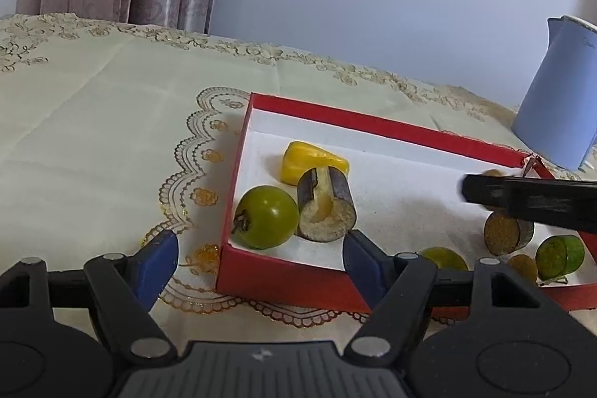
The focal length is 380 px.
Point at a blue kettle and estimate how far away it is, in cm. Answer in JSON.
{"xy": [564, 106], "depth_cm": 44.1}
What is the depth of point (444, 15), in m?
1.002
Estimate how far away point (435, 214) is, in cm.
27.0
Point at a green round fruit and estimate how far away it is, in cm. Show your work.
Position in the image: (265, 217)
Edges: (238, 204), (294, 232)
Apparent span = √((294 - 238)² + (232 - 204)²) = 63 px
Actual span ≈ 3.4 cm
Distance from the camera = focal length × actual span / apparent span = 380 × 3.4 / 63 = 20.5 cm
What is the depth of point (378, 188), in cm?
28.6
